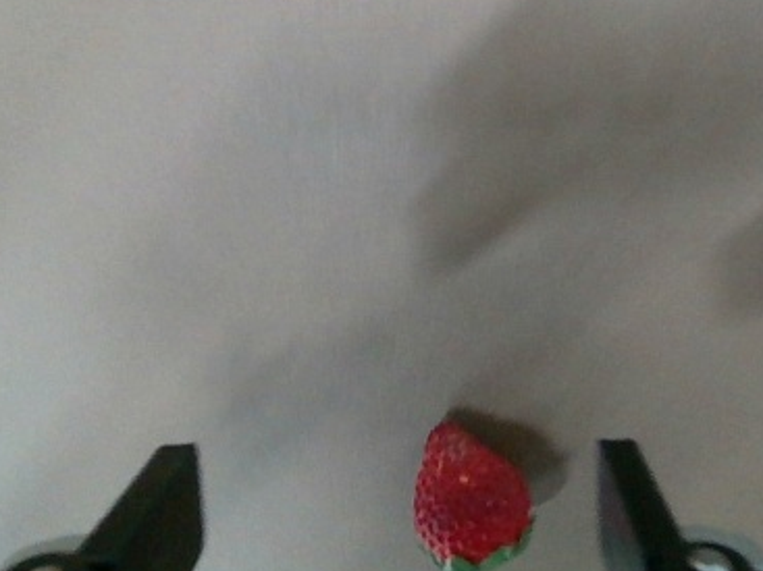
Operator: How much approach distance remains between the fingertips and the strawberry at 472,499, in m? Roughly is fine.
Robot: 0.03 meters
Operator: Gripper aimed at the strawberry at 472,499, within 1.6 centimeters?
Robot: no
